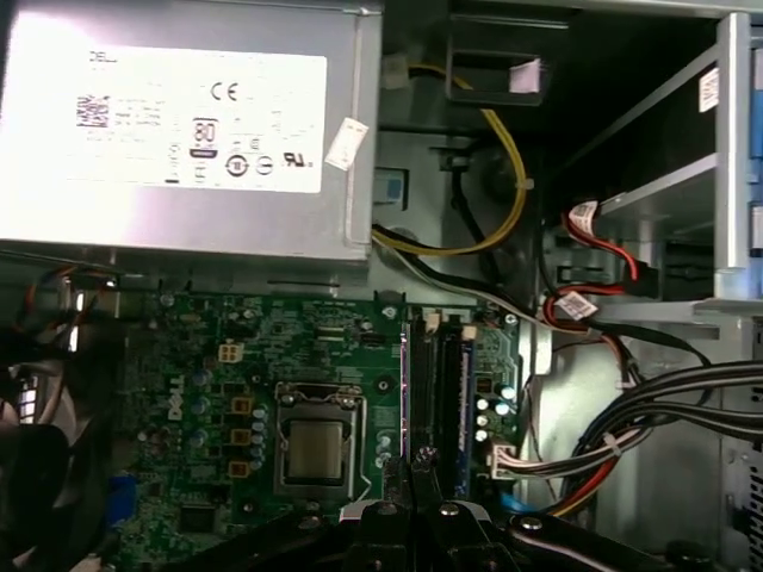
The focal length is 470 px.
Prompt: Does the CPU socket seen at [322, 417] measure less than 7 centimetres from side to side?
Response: Yep

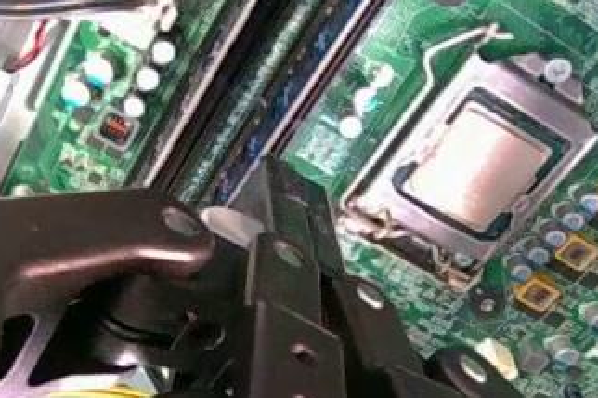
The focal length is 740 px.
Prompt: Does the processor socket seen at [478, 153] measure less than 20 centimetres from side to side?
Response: Yep

